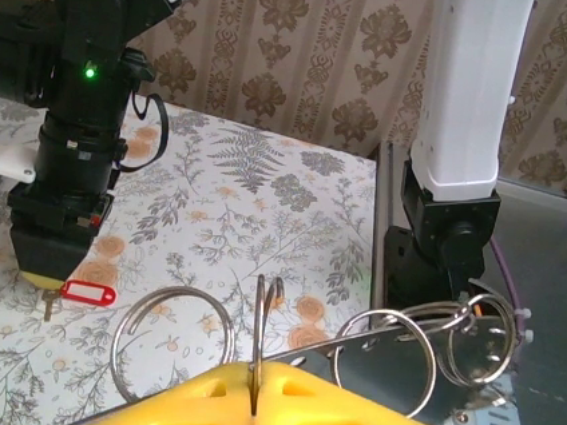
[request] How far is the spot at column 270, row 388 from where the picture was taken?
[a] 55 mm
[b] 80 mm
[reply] b
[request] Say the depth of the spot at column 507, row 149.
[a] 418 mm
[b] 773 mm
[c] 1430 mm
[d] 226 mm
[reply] b
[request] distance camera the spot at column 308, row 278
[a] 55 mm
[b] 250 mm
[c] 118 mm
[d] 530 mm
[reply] d
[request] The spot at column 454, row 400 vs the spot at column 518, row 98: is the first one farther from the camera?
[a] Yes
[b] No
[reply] b
